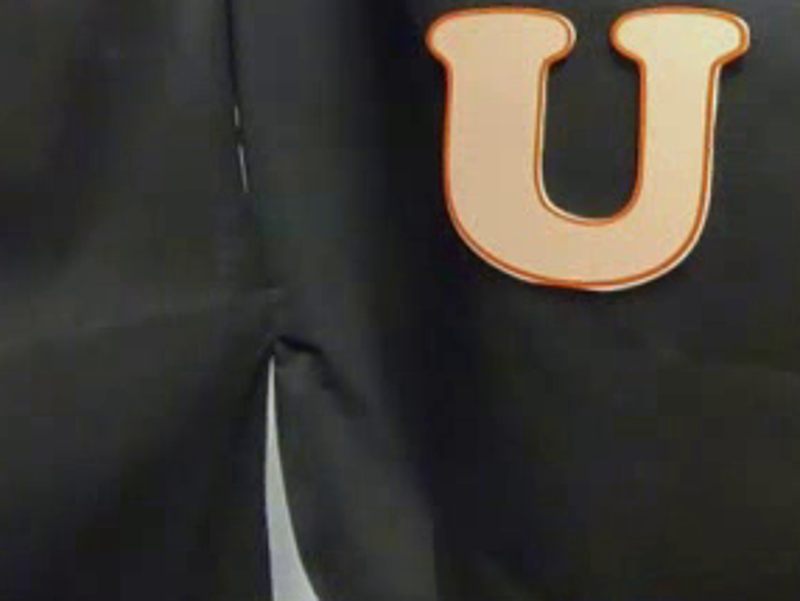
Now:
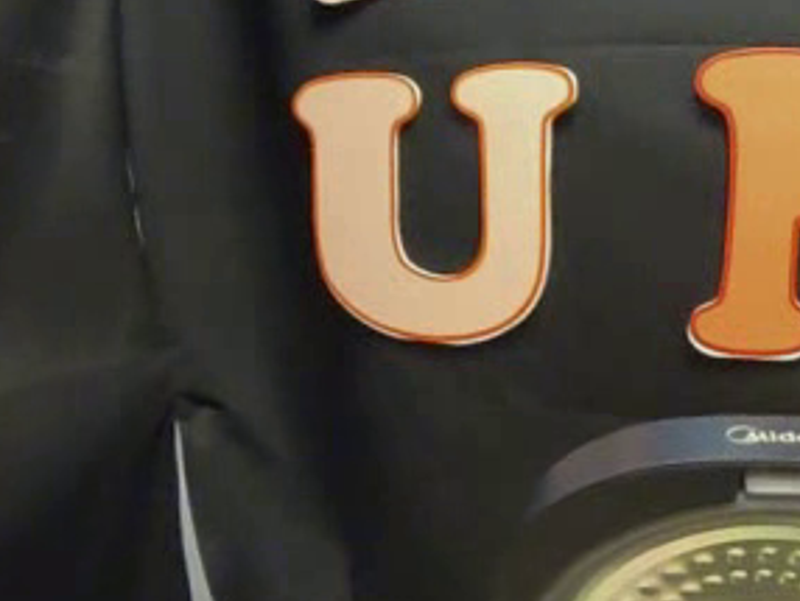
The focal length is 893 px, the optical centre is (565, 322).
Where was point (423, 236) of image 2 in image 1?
[569, 178]
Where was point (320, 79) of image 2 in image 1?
[461, 13]
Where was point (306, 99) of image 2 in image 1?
[443, 32]
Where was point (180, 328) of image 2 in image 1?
[282, 270]
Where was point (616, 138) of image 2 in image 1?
[779, 90]
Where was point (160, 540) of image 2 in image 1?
[247, 498]
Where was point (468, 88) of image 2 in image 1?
[630, 29]
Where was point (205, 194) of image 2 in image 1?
[319, 129]
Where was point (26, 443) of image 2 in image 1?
[127, 388]
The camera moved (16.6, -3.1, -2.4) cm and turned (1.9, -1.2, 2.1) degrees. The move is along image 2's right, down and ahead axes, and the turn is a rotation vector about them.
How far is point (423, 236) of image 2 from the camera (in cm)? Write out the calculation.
Same point in image 1: (569, 178)
Lens distortion: too large to triangulate
Estimated depth: about 91.1 cm
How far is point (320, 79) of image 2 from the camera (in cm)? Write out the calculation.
Same point in image 1: (461, 13)
Lens distortion: too large to triangulate
Estimated depth: about 92.1 cm
